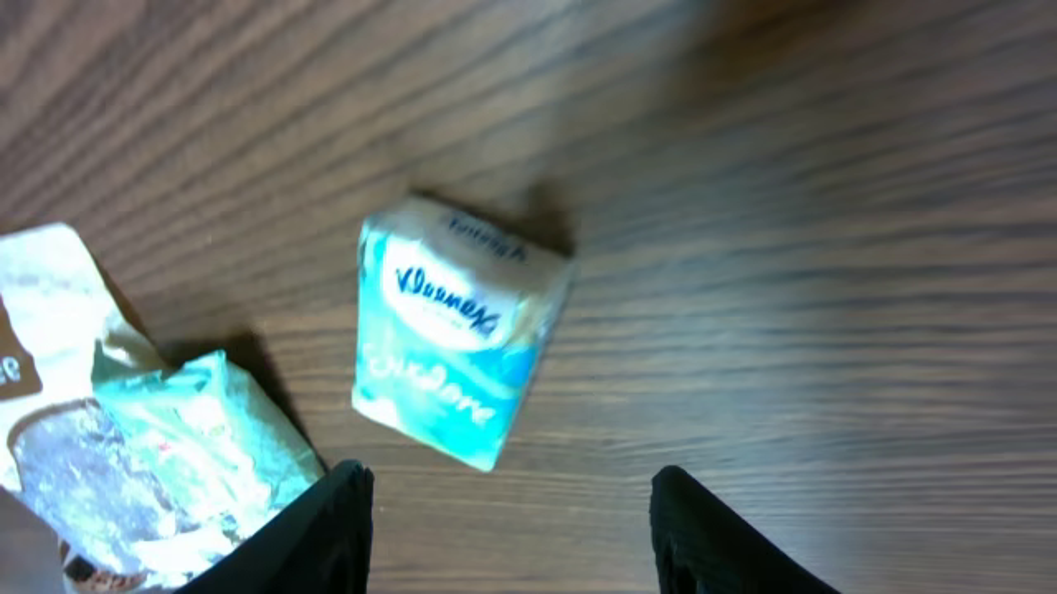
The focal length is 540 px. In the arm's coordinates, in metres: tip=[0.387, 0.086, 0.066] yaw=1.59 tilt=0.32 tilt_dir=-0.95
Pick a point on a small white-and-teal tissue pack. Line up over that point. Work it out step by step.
Small white-and-teal tissue pack: pixel (464, 287)
Going straight down, the gripper lands at: (591, 278)
Gap right in the picture ≈ -0.028 m
Gap up in the picture ≈ 0.010 m
Picture right, in the arm's axes = (cos(yaw), sin(yaw)) = (cos(1.59), sin(1.59)) = (-0.019, 1.000)
Picture up, in the arm's axes = (-sin(yaw), cos(yaw)) = (-1.000, -0.019)
Move = gap right * picture right + gap up * picture up = -0.028 * (-0.019, 1.000) + 0.010 * (-1.000, -0.019) = (-0.009, -0.028) m
New position = tip + move = (0.387, 0.086) + (-0.009, -0.028) = (0.378, 0.058) m
Distance to move = sqrt((-0.009)^2 + (-0.028)^2) = 0.029 m
Lined up already (within 0.02 m)? 0.029 >= 0.02, so no
